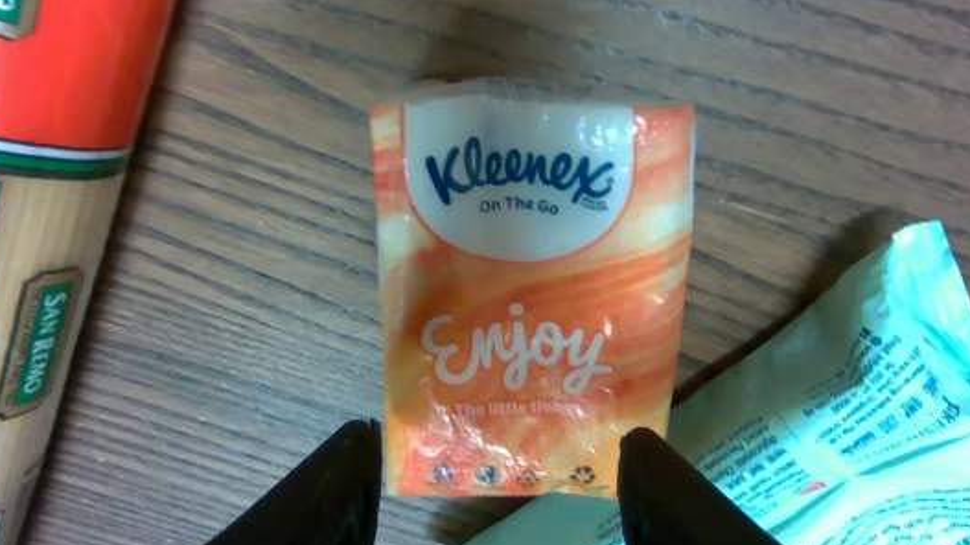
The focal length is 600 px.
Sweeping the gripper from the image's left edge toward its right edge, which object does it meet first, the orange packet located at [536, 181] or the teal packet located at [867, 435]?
the orange packet

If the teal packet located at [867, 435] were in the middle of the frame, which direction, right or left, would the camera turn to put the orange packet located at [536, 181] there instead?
left

